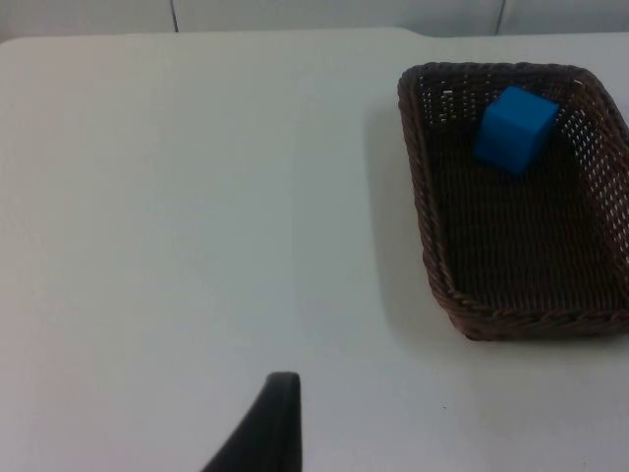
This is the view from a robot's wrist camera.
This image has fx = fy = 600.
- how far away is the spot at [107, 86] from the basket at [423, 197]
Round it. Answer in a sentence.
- The direct distance between the basket at [423, 197] and the spot at [107, 86] works out to 0.39 metres.
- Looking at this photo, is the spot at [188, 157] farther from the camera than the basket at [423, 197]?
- yes
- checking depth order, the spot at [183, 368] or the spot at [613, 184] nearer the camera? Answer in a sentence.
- Checking the spot at [183, 368] against the spot at [613, 184], the one with less depth is the spot at [183, 368].
